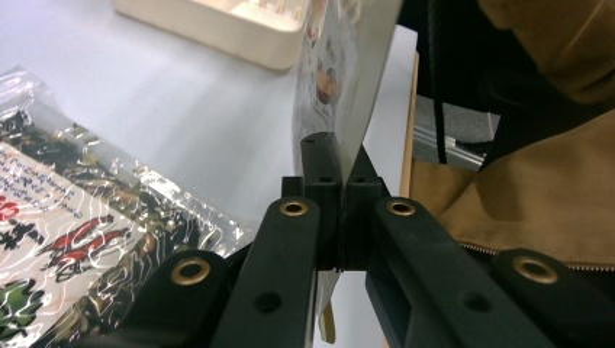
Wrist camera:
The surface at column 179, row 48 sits 331 mm from the camera.
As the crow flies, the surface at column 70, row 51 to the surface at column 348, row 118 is 326 mm.
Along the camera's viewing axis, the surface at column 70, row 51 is 293 mm out.
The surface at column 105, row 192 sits 203 mm from the camera.
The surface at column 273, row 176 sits 257 mm from the camera.
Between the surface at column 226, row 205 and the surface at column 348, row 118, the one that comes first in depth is the surface at column 348, row 118.
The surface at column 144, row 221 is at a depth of 198 mm.
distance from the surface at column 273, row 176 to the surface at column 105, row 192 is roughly 117 mm
